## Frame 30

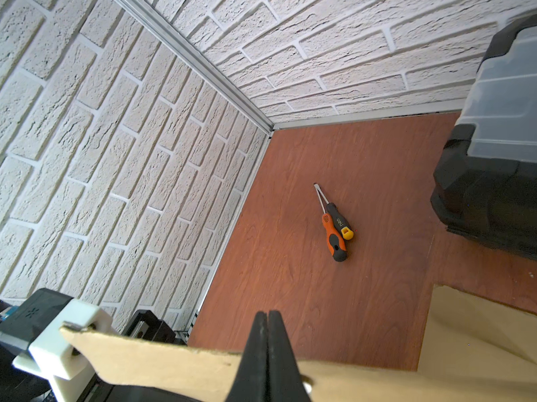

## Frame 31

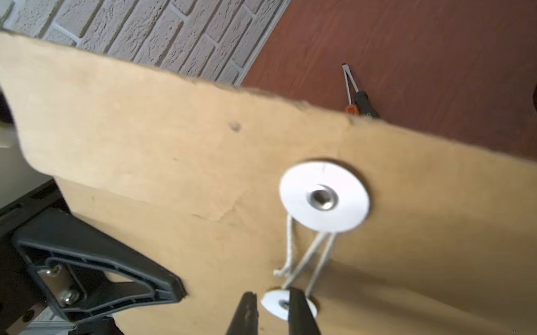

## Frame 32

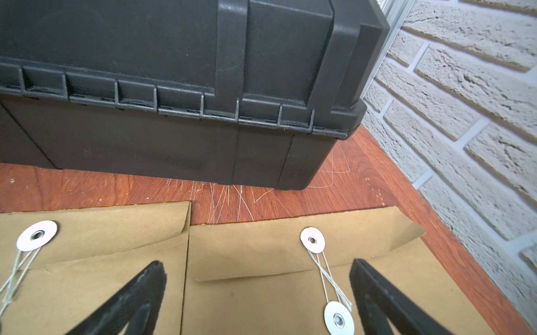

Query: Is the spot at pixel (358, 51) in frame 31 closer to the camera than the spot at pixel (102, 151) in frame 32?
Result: Nope.
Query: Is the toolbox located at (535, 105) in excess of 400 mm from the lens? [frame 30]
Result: Nope.
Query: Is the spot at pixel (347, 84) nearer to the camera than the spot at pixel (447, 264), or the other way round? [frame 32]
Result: The spot at pixel (347, 84).
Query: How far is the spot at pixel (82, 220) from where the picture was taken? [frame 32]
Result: ~163 mm.
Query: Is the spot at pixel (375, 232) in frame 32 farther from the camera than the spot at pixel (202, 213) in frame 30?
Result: Nope.
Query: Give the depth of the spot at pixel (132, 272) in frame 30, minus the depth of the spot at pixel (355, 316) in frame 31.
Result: 504 mm.
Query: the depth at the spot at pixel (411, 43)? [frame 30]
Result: ~357 mm.
